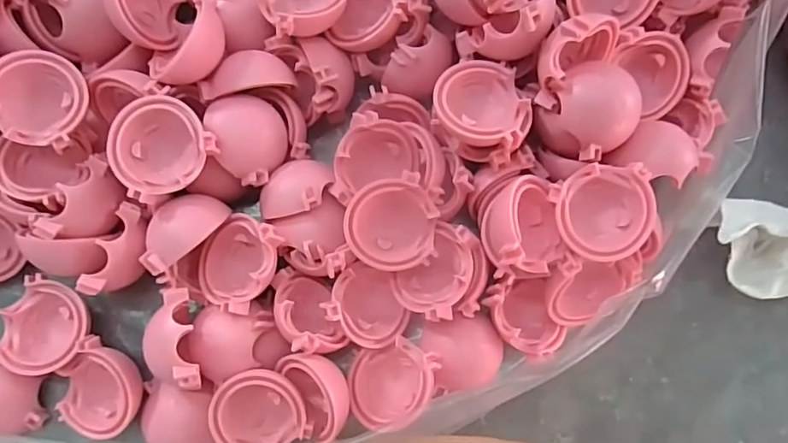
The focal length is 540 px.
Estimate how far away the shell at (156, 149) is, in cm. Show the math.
Opposite edges: (117, 178), (195, 113)
Actual span ≈ 3.2 cm
Span in the image = sqrt((195 - 117)^2 + (178 - 113)^2) = 102 px
Depth = focal length * actual span / span in the image = 540 * 3.2 / 102 = 16.9 cm
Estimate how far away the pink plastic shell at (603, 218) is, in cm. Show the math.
Opposite edges: (550, 199), (655, 199)
Actual span ≈ 3.2 cm
Span in the image = 655 - 550 = 105 px
Depth = focal length * actual span / span in the image = 540 * 3.2 / 105 = 16.5 cm
